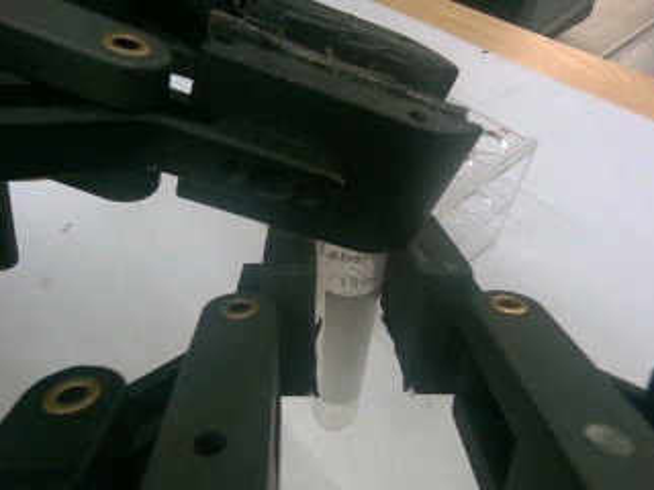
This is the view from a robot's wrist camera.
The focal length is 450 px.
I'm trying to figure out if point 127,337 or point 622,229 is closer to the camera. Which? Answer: Point 127,337.
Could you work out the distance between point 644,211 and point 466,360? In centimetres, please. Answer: ~26.4 cm.
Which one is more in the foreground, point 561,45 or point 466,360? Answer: Point 466,360.
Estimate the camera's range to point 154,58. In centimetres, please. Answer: ~6.7 cm.
